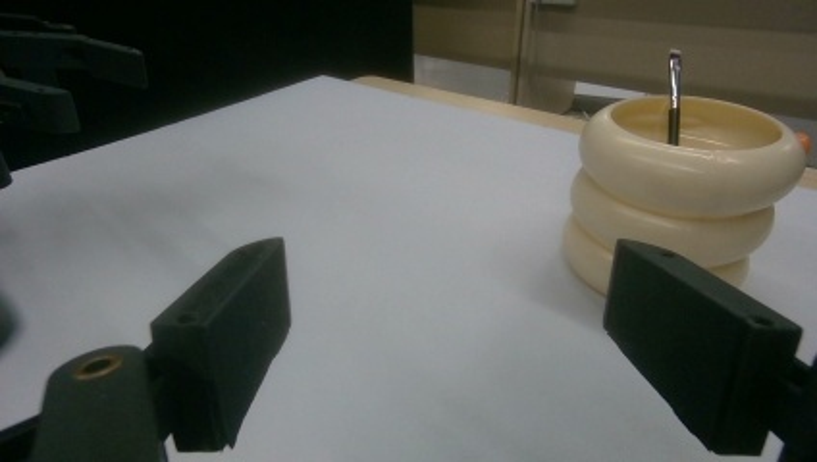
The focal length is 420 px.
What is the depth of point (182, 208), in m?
0.371
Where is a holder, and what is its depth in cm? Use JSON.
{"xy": [685, 193], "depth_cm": 19.5}
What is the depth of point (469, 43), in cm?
176.8
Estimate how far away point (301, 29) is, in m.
1.393
